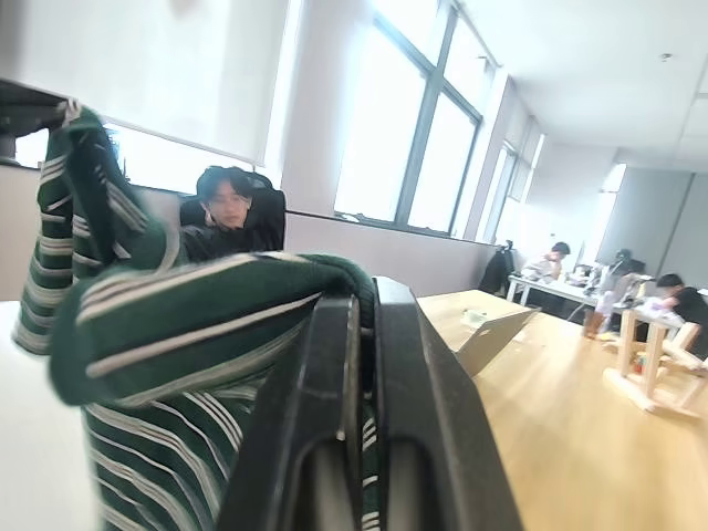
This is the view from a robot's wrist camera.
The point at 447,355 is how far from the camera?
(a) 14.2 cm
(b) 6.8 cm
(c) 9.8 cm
(b) 6.8 cm
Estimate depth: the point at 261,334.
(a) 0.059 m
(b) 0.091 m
(b) 0.091 m
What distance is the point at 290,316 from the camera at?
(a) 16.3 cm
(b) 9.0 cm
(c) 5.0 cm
(b) 9.0 cm
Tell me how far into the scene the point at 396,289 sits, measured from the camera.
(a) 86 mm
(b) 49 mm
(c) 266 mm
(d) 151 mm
(a) 86 mm
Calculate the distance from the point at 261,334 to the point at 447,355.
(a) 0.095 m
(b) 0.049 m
(b) 0.049 m
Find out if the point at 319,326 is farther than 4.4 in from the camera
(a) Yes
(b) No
(b) No
